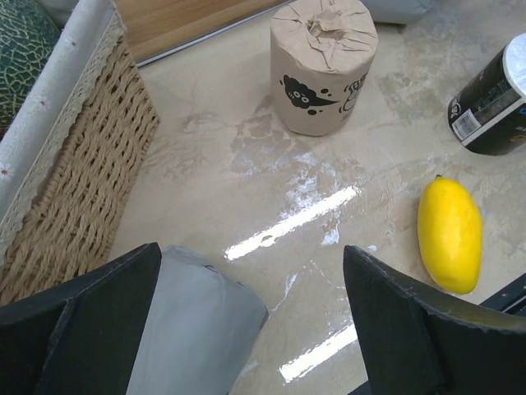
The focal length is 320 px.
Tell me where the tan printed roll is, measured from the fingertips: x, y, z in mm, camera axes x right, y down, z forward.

61, -176, 154

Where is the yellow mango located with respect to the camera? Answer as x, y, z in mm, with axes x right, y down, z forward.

182, 20, 318

